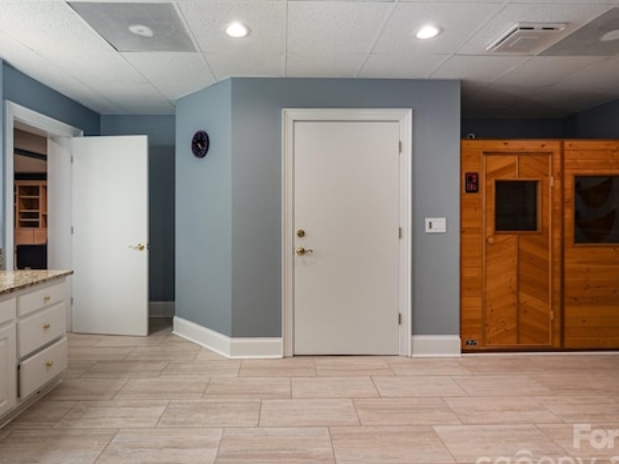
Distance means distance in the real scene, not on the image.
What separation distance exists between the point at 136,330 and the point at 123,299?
1.15 feet

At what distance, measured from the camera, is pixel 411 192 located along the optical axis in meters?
3.29

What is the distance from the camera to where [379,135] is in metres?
3.26

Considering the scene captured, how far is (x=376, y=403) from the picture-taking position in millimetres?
2517

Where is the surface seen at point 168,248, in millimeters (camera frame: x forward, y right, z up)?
(4415, -1750, -201)

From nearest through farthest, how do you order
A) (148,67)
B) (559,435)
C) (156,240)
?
(559,435) < (148,67) < (156,240)

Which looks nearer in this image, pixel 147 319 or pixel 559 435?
pixel 559 435

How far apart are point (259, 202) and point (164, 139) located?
2005 millimetres

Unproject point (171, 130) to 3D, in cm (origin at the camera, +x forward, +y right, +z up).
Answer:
(437, -172, 127)

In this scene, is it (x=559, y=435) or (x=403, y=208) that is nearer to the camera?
(x=559, y=435)

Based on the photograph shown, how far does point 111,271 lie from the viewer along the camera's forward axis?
148 inches

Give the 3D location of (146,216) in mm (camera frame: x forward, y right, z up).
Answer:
(3744, -1734, 166)

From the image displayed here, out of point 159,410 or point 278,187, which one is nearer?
point 159,410

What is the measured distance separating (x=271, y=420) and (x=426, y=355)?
1.68m

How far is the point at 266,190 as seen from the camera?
3.19 metres

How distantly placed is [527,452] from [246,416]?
5.14 feet

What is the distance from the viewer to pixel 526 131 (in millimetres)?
4833

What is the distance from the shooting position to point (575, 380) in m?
2.99

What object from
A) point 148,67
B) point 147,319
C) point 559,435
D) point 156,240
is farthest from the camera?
point 156,240

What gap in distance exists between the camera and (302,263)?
3.25 m

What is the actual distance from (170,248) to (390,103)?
3.02m

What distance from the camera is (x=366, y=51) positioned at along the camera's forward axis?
2.67 metres

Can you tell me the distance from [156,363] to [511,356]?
10.2ft
